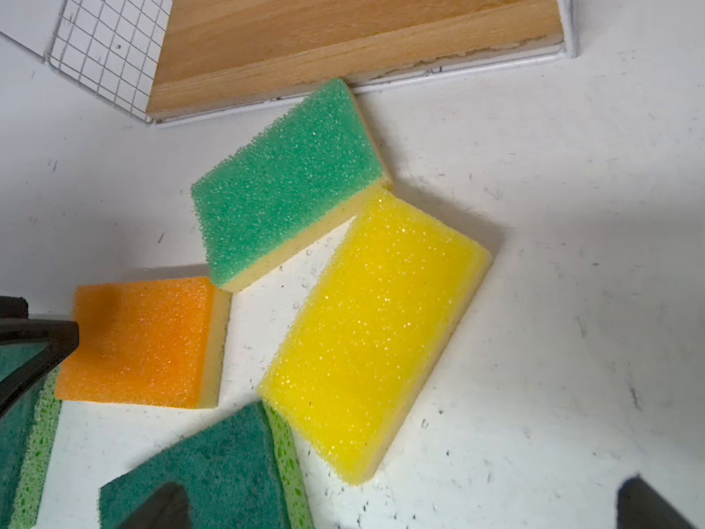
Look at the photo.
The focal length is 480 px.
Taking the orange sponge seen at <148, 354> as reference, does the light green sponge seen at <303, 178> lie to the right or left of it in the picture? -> Right
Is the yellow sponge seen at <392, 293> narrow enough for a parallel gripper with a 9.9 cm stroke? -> Yes
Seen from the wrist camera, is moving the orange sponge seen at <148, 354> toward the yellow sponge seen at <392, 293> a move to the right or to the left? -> Right
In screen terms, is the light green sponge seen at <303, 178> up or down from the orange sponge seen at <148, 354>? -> Up
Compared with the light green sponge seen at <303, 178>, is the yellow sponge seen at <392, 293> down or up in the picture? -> Down
